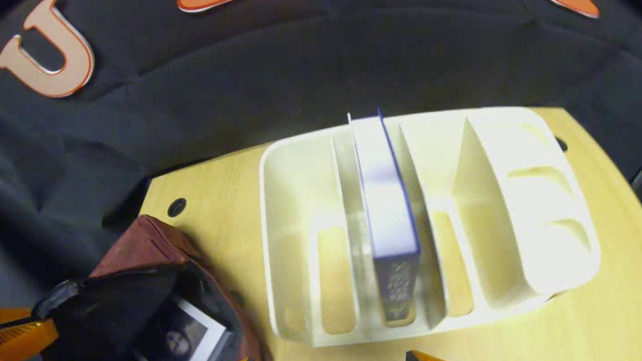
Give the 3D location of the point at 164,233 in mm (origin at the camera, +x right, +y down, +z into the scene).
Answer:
(-244, 79, 406)

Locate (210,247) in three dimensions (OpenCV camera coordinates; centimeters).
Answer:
(-20.0, 12.7, 48.6)

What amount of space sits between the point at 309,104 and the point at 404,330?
0.459 metres

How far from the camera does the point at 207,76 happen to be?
0.467m

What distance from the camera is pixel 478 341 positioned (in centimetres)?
28.0

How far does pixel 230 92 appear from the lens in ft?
1.657

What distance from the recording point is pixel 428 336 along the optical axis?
11.86 inches

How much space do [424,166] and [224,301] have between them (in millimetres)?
333

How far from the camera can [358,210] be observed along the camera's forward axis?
392 millimetres

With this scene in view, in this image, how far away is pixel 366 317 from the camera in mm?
338

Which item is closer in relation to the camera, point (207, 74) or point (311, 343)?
point (311, 343)

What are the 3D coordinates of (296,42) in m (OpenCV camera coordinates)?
(-0.035, -0.259, 0.425)

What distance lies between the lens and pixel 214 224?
523 millimetres

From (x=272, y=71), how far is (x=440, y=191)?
0.349 m

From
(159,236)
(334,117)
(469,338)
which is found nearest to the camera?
(469,338)

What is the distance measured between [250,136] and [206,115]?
110 millimetres

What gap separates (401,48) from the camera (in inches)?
17.16

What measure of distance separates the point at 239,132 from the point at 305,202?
0.921 feet

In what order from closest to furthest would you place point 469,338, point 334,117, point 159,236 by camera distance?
point 469,338
point 159,236
point 334,117

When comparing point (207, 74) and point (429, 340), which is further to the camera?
point (207, 74)

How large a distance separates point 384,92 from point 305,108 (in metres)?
0.150

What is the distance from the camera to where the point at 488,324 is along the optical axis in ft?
0.958
